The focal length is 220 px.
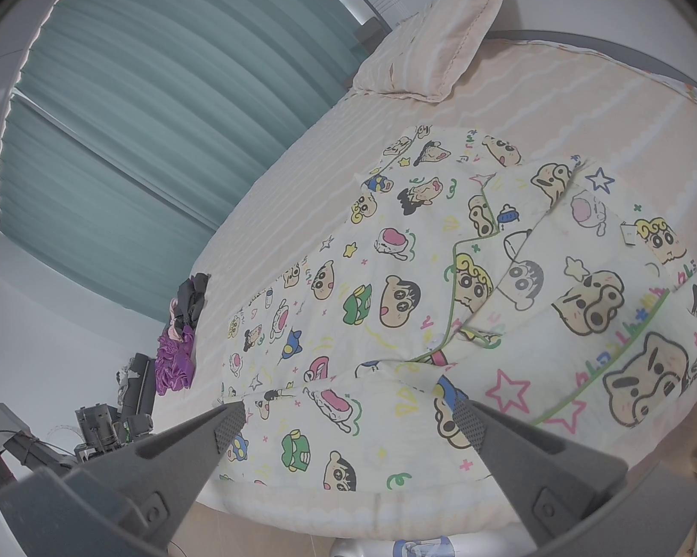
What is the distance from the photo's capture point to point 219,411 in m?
0.07

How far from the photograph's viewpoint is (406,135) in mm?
337

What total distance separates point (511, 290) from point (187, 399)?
2.371 ft

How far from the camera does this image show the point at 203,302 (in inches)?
27.79

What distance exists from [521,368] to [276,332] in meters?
0.31

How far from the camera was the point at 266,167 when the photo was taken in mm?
1424

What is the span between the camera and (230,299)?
53.0 centimetres

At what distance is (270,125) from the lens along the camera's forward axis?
4.080ft

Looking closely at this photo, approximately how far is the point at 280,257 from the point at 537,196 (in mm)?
418

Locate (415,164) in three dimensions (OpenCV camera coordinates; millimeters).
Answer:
(93, -158, 283)

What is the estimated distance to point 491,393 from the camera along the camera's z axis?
0.345 feet

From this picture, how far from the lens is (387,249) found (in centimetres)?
24.3

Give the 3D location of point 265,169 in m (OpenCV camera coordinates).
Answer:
(-0.580, -0.779, 1.431)

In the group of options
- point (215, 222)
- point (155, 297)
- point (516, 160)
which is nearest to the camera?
point (516, 160)

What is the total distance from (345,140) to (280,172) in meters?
0.43

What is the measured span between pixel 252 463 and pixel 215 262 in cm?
87.7

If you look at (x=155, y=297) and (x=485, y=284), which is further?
(x=155, y=297)

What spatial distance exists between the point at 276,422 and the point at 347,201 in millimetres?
349

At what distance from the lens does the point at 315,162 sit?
62.0cm

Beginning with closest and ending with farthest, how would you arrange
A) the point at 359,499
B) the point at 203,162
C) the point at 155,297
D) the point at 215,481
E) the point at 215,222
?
1. the point at 359,499
2. the point at 215,481
3. the point at 203,162
4. the point at 215,222
5. the point at 155,297

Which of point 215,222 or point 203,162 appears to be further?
point 215,222

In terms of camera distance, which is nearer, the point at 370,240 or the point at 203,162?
the point at 370,240

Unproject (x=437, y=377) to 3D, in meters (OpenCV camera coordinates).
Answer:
(0.060, 0.065, 0.134)
